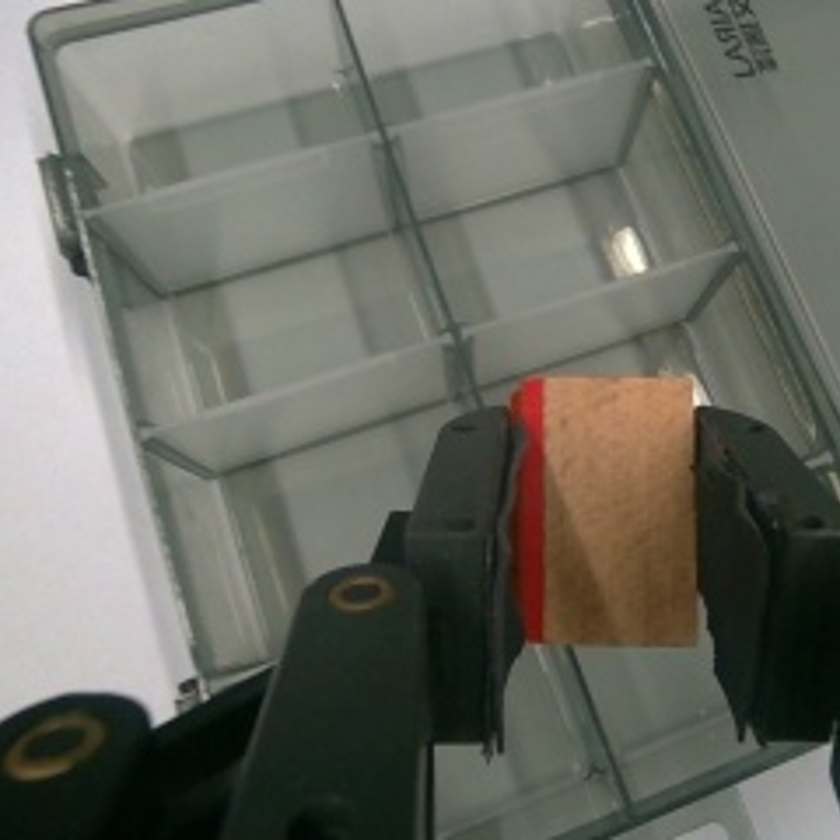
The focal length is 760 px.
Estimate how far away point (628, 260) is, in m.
0.21
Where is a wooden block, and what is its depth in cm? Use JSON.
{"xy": [603, 519], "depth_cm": 8.5}
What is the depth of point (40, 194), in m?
0.20
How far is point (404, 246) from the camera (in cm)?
20.0
